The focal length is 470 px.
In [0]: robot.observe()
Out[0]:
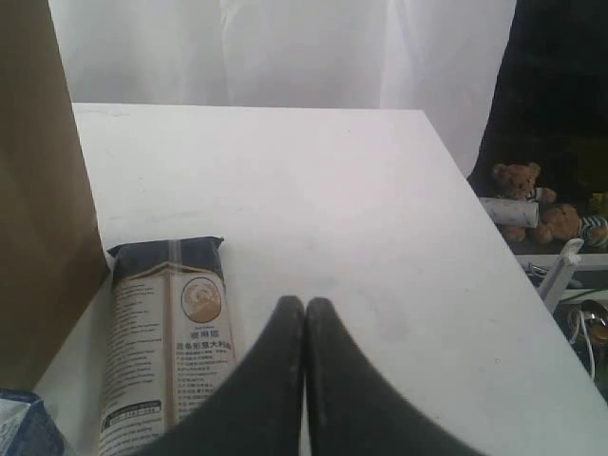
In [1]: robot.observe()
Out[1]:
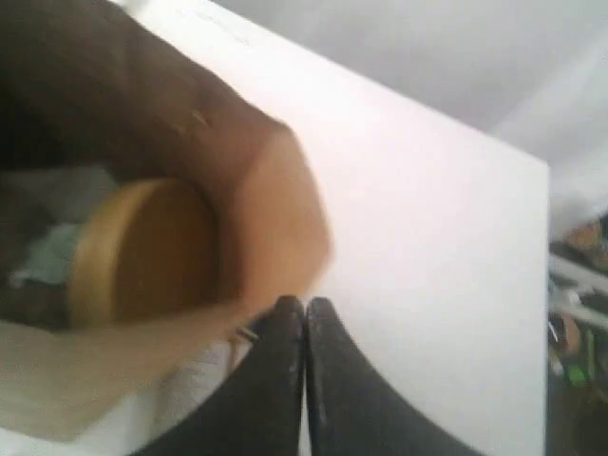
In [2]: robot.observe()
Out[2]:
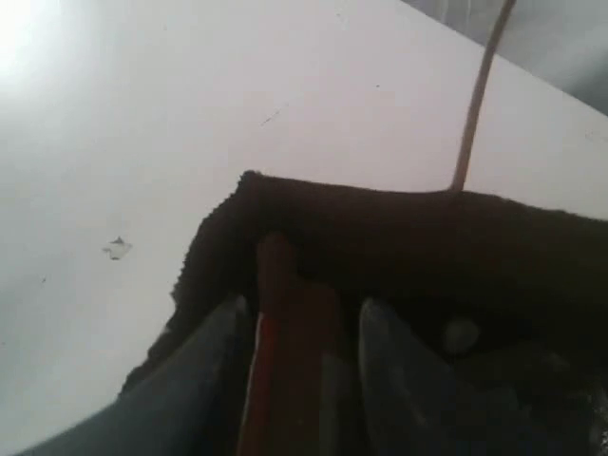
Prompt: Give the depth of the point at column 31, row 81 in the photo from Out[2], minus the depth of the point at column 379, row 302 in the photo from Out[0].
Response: 17.4 cm

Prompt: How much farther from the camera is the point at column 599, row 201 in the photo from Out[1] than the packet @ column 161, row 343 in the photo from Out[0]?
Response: 35.0 cm

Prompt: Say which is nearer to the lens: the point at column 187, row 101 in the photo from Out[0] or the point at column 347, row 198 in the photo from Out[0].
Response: the point at column 347, row 198 in the photo from Out[0]

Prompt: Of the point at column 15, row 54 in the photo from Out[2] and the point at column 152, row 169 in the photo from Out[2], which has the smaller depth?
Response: the point at column 152, row 169 in the photo from Out[2]

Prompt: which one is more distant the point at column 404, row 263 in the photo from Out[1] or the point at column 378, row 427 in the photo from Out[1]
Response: the point at column 404, row 263 in the photo from Out[1]

